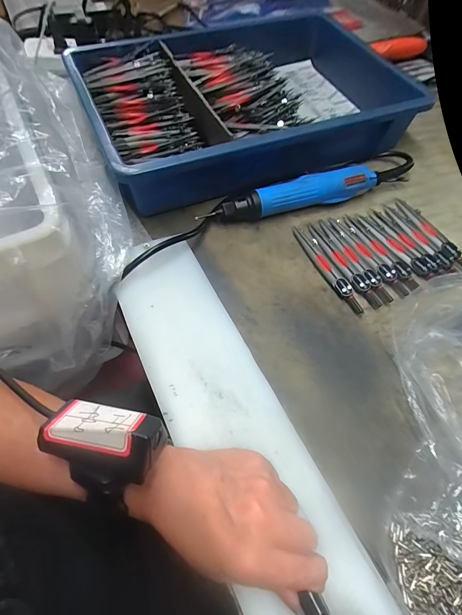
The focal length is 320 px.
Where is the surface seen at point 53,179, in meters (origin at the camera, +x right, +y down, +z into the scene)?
(-0.157, -0.114, 0.284)

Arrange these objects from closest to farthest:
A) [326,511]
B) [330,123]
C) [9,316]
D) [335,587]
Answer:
[335,587]
[326,511]
[9,316]
[330,123]

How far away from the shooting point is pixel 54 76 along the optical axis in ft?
1.67

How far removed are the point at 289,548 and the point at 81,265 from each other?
0.28 m

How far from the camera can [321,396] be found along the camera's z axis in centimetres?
29.2

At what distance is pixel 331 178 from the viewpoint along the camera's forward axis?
0.39 metres

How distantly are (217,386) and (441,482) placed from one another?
182 mm

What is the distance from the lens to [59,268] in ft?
0.95

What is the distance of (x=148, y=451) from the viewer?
0.18 m

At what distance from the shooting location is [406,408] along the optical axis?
291 millimetres

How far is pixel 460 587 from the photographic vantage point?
0.22 metres

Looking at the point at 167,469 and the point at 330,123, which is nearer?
the point at 167,469

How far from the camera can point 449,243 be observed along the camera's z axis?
0.38 metres

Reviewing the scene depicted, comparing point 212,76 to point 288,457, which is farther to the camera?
point 212,76

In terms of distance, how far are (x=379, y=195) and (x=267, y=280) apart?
215 millimetres

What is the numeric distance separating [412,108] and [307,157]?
14.9 cm

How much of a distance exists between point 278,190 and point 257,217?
3.8 centimetres

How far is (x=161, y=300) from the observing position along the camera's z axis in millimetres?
322

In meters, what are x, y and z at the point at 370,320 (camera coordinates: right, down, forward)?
(0.147, 0.014, 0.335)

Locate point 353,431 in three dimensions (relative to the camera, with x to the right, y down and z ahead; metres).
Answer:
(0.107, 0.108, 0.279)

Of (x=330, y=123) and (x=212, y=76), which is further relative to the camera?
(x=212, y=76)

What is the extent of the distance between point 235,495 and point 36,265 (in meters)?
0.24

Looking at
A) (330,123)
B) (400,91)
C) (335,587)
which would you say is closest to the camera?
(335,587)
